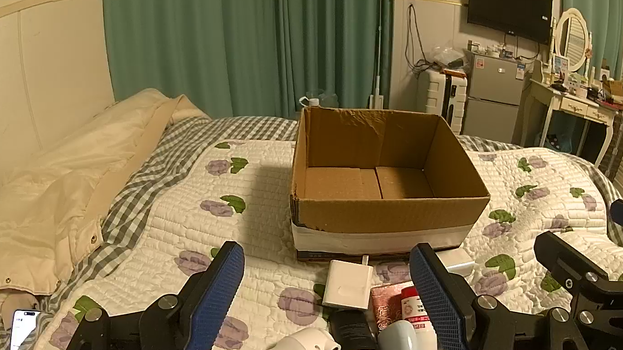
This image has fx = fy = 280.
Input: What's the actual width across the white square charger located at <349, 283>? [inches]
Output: 1.9 inches
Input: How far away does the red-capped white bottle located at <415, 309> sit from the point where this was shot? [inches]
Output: 9.9 inches
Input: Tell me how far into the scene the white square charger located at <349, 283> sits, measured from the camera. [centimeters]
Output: 28.6 centimeters
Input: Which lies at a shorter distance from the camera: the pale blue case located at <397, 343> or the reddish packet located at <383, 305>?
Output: the pale blue case
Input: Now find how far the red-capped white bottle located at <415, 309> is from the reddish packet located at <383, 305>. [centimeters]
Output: 4.1 centimeters
